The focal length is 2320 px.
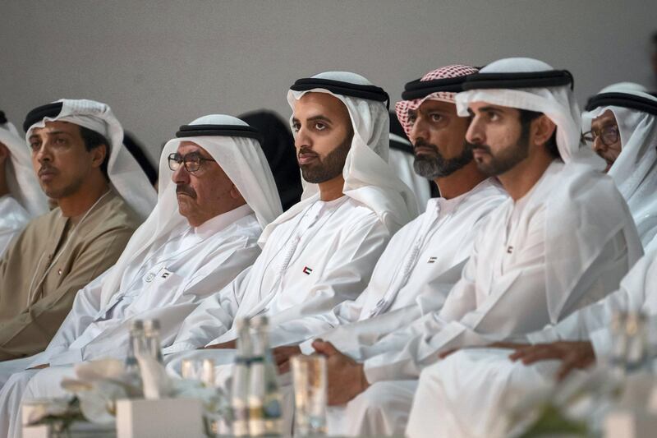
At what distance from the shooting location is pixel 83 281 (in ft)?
40.5

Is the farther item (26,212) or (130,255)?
(26,212)

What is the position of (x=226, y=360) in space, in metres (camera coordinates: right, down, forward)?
(-0.40, 0.55, 9.01)

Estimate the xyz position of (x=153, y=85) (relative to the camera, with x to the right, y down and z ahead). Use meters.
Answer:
(-1.28, -0.97, 16.86)

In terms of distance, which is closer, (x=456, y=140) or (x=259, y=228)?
(x=456, y=140)

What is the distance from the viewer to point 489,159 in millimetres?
7906

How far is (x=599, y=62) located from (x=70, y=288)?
11.2ft

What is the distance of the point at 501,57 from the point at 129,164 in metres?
2.39

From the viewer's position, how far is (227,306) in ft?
35.5

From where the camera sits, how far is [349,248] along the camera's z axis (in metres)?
9.86

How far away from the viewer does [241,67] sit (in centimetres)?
1633

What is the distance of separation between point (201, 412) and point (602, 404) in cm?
184

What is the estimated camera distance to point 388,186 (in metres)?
10.3

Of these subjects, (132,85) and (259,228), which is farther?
(132,85)

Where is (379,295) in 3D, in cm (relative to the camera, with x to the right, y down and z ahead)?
(20, 30, 916)

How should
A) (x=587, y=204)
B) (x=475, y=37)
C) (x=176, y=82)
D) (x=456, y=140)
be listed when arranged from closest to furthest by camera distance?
(x=587, y=204) → (x=456, y=140) → (x=475, y=37) → (x=176, y=82)

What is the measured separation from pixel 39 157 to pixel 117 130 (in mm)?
529

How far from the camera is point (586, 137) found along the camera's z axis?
1171 cm

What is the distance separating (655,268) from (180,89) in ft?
32.1

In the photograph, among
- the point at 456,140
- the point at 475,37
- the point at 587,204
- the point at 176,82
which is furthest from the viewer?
the point at 176,82

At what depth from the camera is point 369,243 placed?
9.85m

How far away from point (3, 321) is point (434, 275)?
464 centimetres

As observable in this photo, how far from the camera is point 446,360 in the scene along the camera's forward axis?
22.3 ft
